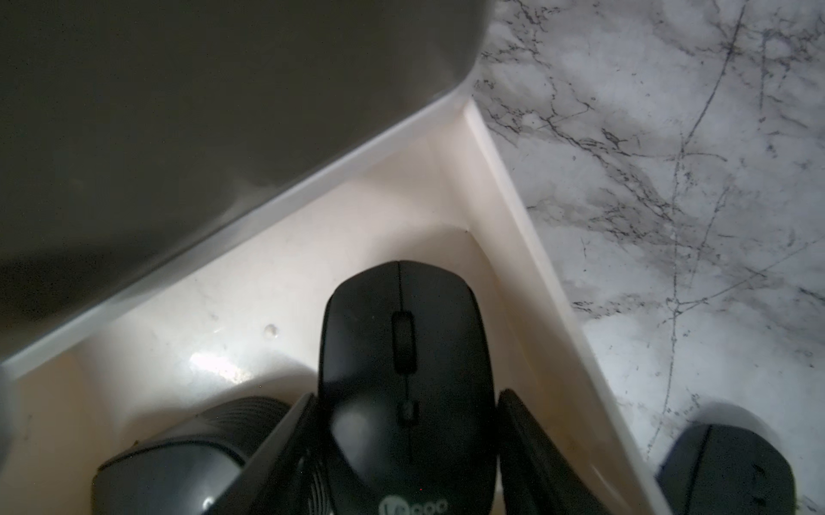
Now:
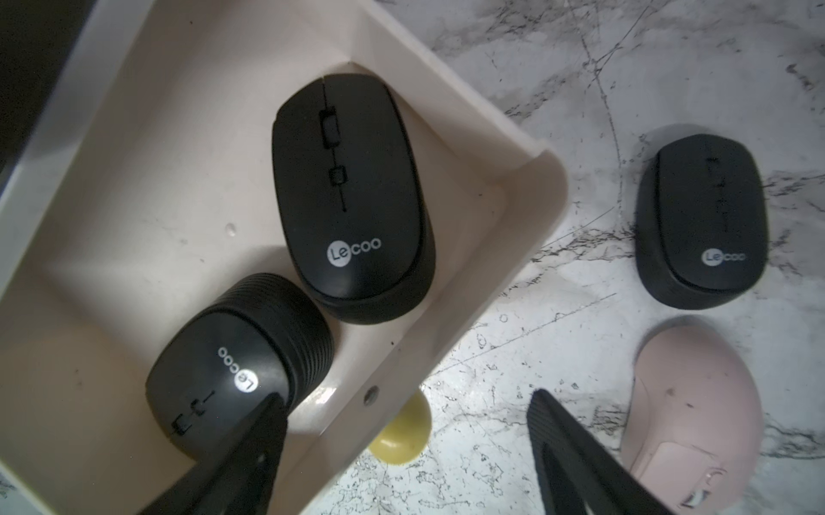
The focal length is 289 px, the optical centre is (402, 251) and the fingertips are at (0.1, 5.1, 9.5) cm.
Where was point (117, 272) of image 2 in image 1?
[131, 317]
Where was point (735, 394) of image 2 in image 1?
out of view
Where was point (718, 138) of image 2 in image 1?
[769, 447]
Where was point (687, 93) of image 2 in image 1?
[752, 379]
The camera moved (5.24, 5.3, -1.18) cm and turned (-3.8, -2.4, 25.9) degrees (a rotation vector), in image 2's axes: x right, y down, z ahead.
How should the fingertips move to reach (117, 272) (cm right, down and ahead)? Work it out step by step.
Same point in image 1: (131, 317)
Lens distortion: small
Without the rotation = (131, 317) rotated by (3.8, 2.4, -25.9) degrees = (207, 398)
Parallax in y = 398 - 272 = 126 px
Pixels from centre = 398 - 251 = 147 px
Depth = (focal length * move down - pixels from centre * move ahead) / parallax = (289 * 5.3 - 147 * (-1.18)) / 126 = (1531.7 - (-173.46)) / 126 = 1705.16 / 126 = 13.5 cm
Right of the camera = (x - centre x) * depth / focal length = (117 - 402) * 13.5 / 289 = -13.3 cm
Down from the camera = (y - centre y) * depth / focal length = (272 - 251) * 13.5 / 289 = 1.0 cm
Offset = (right, down, depth) - fingertips = (-13.3, 1.0, 13.5) - (0.1, 5.1, 9.5) = (-13.4, -4.1, 4.0) cm
Is that point where the fingertips would close? no
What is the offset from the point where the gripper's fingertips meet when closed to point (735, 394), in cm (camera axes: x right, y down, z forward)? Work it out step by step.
Same point in image 1: out of view, so can't triangulate
Depth: about 16.3 cm
Right of the camera: about 18.8 cm
Down from the camera: about 7.6 cm
Offset = (right, down, depth) - fingertips = (18.8, 7.6, 16.3) - (0.1, 5.1, 9.5) = (18.7, 2.5, 6.8) cm
Is that point where the fingertips would close? no
